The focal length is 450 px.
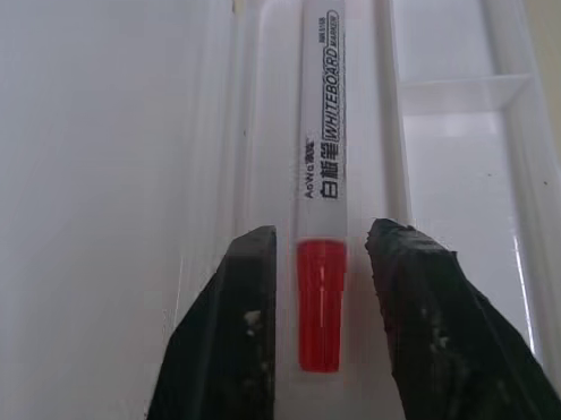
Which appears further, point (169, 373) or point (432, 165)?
point (432, 165)

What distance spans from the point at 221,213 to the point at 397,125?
0.195ft

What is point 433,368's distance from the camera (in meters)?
0.07

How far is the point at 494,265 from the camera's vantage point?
0.12 metres

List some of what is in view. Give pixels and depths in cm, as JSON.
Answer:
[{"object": "red marker", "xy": [322, 173], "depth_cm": 13.1}]

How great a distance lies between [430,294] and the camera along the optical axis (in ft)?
0.23

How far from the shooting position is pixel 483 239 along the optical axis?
4.79 inches

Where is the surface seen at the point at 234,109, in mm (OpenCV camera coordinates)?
(-15, -32, 142)

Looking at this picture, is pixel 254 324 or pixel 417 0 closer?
pixel 254 324

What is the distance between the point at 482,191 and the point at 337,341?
0.195 feet

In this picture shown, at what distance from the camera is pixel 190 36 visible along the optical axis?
0.15 m

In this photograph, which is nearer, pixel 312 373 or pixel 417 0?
pixel 312 373

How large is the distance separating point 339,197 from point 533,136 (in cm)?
6.0

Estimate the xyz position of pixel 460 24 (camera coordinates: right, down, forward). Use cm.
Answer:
(6.0, -6.2, 14.4)

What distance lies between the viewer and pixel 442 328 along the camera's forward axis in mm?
64

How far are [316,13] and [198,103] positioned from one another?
0.170 feet

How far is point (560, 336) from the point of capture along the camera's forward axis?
0.361 ft

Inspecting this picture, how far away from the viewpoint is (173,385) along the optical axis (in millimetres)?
62
